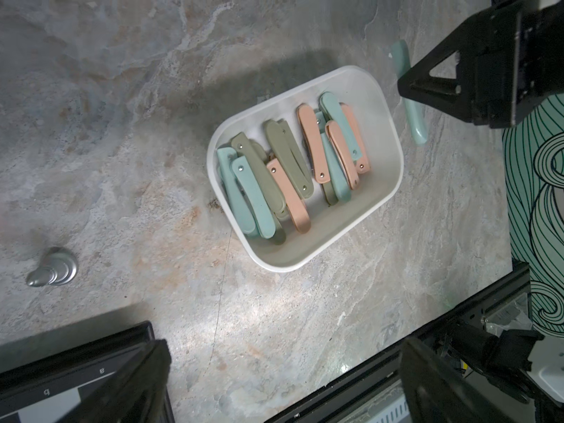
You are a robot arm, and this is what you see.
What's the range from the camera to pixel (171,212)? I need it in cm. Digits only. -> 26.9
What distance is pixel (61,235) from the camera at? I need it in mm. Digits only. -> 230
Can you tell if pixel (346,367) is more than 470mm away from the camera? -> No
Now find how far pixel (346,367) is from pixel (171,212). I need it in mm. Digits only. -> 338
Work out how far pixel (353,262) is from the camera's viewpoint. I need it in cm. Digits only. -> 37.3
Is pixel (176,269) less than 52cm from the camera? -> Yes
